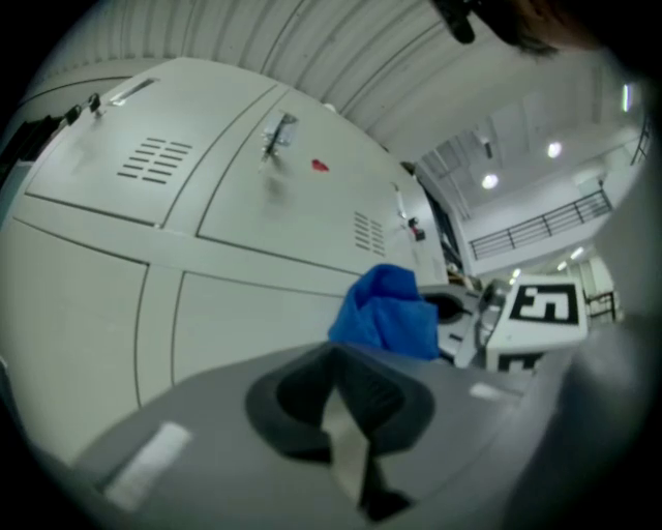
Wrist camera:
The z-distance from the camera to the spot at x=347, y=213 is 22.1 cm.
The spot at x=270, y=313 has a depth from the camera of 12.7 cm.
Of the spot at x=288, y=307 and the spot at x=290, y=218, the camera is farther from the spot at x=290, y=218.
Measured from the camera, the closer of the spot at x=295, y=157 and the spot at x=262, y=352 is the spot at x=262, y=352.
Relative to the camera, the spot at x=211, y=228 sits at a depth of 11.4 cm.
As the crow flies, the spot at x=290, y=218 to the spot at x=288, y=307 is 9.4 cm.
